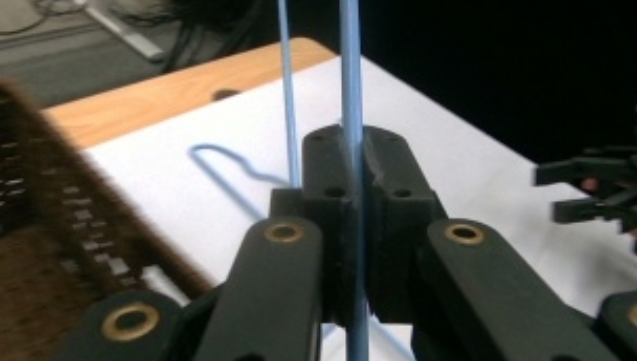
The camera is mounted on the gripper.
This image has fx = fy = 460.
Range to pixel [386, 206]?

8.7 centimeters

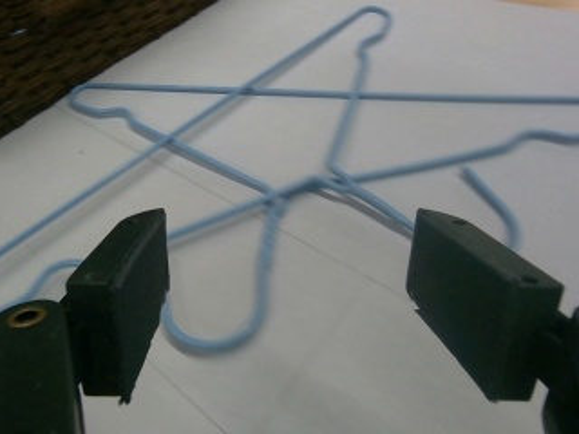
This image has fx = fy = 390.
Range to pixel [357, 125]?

26.1 centimeters

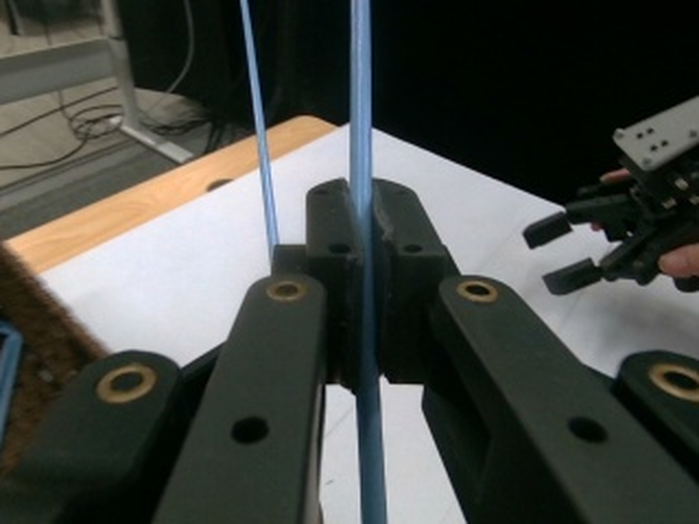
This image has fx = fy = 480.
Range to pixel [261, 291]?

7.7 centimeters

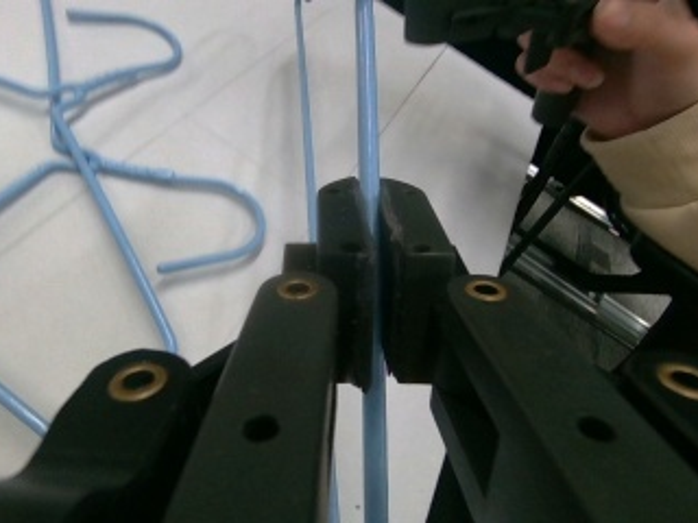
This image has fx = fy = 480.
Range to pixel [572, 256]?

146.7 centimeters

